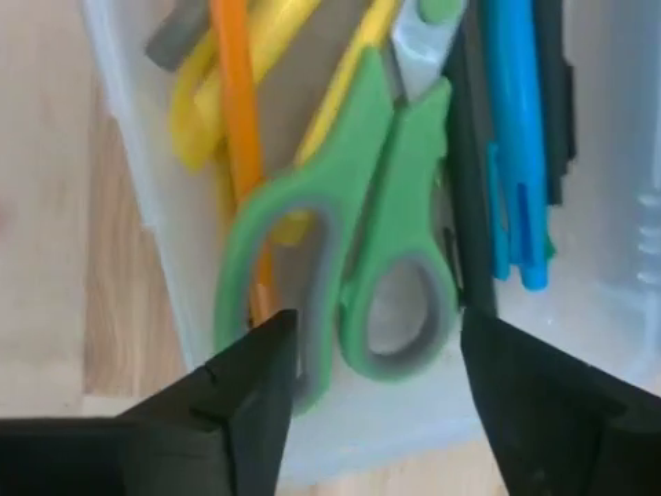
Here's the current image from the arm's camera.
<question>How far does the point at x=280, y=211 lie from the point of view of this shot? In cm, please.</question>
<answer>10.9</answer>
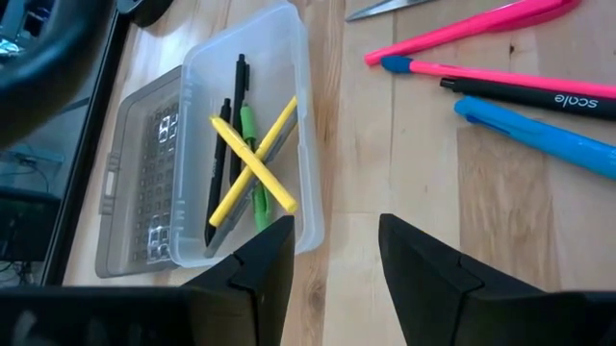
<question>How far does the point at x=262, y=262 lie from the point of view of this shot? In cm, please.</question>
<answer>7.0</answer>
